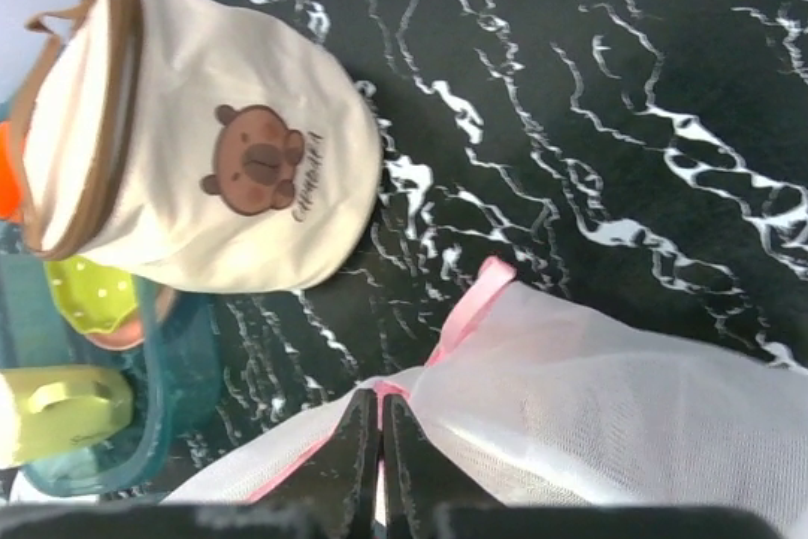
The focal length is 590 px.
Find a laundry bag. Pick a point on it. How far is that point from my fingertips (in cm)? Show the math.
Where the fingertips would meet: pixel (381, 403), depth ≈ 14.9 cm
Laundry bag: pixel (197, 150), depth ≈ 31.7 cm
Ahead = object depth − fingertip depth = 31.7 − 14.9 = 16.8 cm
Right of the fingertips ≈ -10.2 cm
Down from the fingertips ≈ -11.6 cm
Total distance = √(ahead² + right² + down²) = √(16.8² + (-10.2)² + (-11.6)²) = 22.8 cm
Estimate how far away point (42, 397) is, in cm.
47.8
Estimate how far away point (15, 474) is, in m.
0.721
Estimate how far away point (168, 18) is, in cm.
30.0
